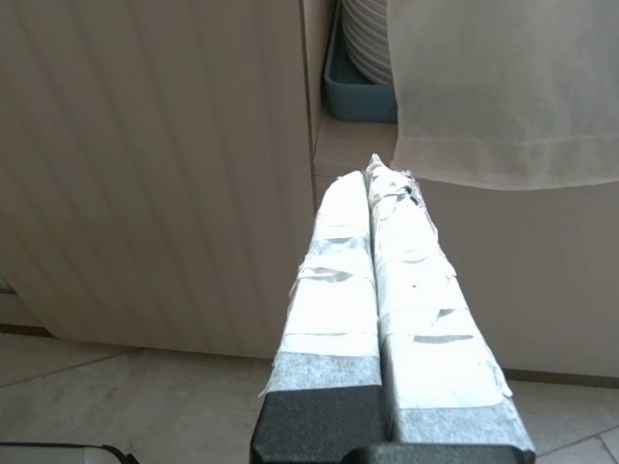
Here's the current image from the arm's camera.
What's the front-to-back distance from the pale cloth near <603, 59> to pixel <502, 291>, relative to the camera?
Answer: 0.168 metres
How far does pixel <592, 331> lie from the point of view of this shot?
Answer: 0.590 metres
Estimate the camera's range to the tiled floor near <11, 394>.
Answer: 0.763 metres
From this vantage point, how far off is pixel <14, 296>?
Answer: 0.748 metres
